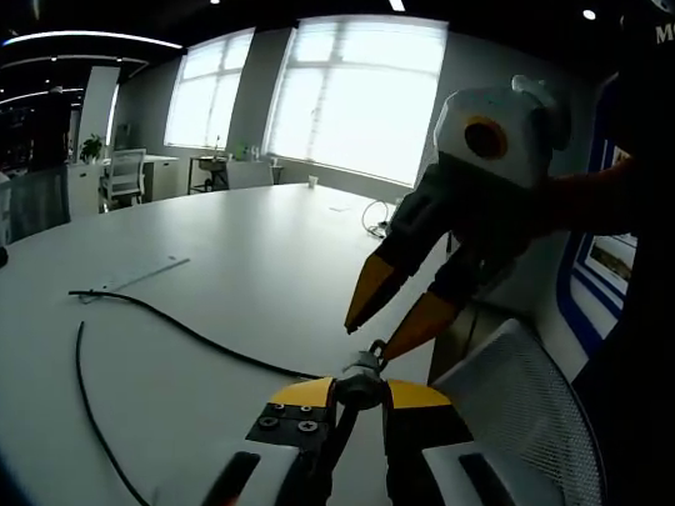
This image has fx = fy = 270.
which is deeper the gland located at (360, 379) or the point at (273, 349)
Tell me briefly. Answer: The point at (273, 349) is the farther one.
Which one's nearer, the point at (139, 194) or the point at (306, 204)? Tell me briefly. Answer: The closer one is the point at (306, 204).
Tell me how much more distant the point at (335, 274) is than the point at (531, 432). Tell me briefly. Answer: The gap is 51.2 centimeters.
